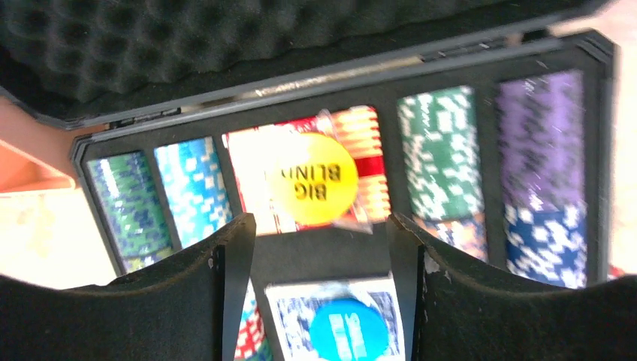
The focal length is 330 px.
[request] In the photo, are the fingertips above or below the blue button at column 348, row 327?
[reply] Above.
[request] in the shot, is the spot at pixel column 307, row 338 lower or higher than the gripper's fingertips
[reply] Lower.
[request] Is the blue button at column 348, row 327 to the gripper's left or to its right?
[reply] Right.
